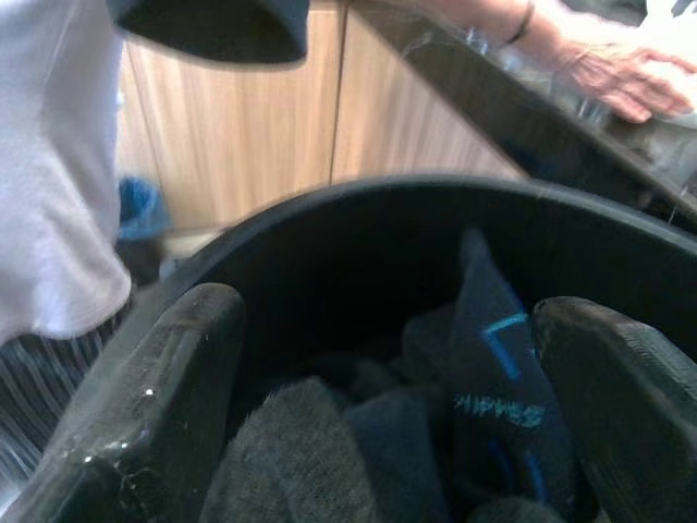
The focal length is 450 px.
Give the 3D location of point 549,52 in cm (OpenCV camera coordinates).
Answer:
(22.8, -23.9, 50.4)

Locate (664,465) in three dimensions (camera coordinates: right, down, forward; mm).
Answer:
(44, 28, 61)

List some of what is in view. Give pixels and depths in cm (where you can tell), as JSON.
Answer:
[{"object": "dark ledge", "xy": [522, 121]}, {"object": "sock", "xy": [494, 381], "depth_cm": 17.0}]

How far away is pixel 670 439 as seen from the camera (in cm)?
6.1

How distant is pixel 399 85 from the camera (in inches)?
36.46

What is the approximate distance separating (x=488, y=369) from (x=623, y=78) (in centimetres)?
49.3

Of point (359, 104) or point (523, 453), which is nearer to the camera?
point (523, 453)

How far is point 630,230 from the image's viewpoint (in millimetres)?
242

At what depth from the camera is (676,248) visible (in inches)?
9.13

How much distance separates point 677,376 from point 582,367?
19 millimetres

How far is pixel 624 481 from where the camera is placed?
70 millimetres

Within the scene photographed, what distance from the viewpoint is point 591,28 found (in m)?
0.489

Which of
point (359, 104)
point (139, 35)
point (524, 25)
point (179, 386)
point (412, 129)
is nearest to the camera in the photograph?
point (179, 386)

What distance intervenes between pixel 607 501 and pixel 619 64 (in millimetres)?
565

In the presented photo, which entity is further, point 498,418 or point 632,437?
point 498,418

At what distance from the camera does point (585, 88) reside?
1.776ft

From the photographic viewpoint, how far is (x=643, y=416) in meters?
0.065

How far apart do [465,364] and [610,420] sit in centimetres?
11.1
